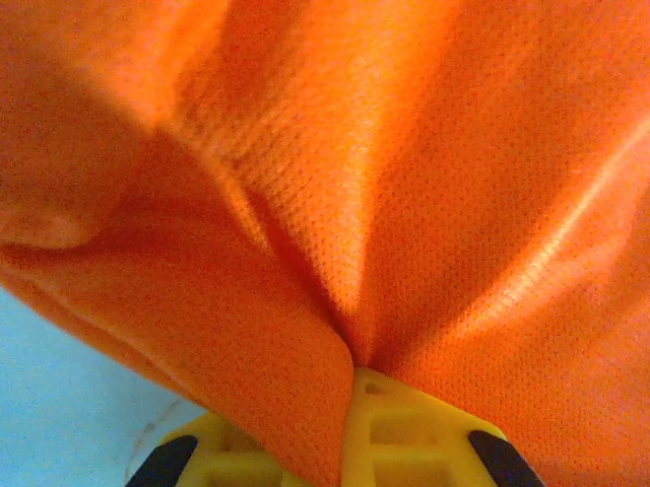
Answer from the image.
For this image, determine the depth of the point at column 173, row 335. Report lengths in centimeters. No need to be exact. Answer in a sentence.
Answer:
In this image, the depth of the point at column 173, row 335 is roughly 6 cm.
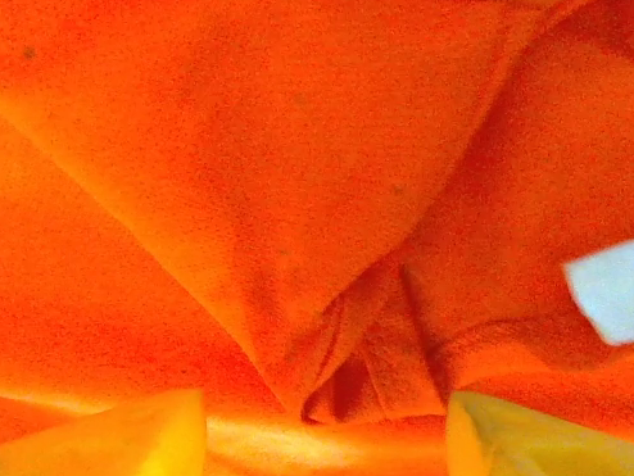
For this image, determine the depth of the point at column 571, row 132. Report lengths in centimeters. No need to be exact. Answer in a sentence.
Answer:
In this image, the depth of the point at column 571, row 132 is roughly 10 cm.
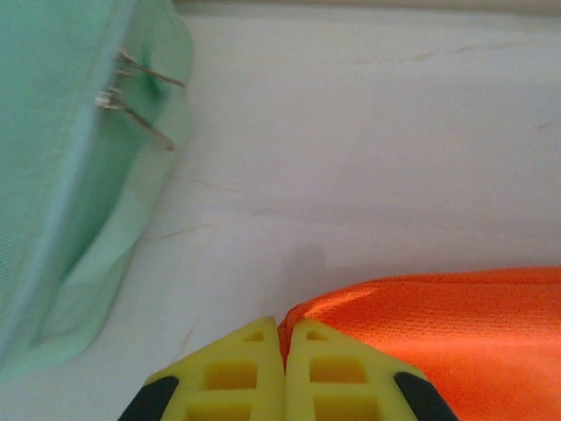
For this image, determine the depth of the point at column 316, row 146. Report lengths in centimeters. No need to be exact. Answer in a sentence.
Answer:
In this image, the depth of the point at column 316, row 146 is roughly 23 cm.
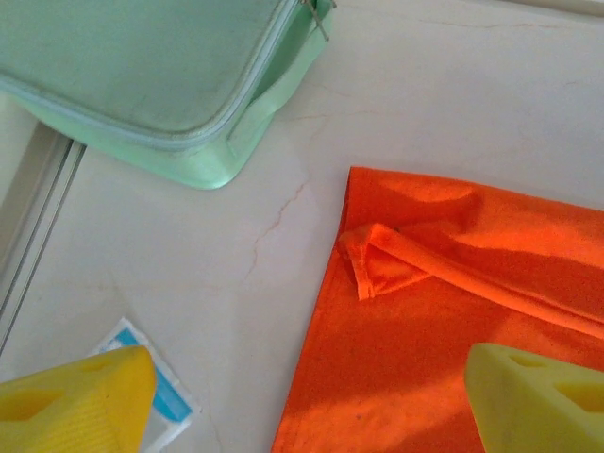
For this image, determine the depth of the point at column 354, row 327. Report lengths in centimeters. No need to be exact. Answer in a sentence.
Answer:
In this image, the depth of the point at column 354, row 327 is roughly 29 cm.
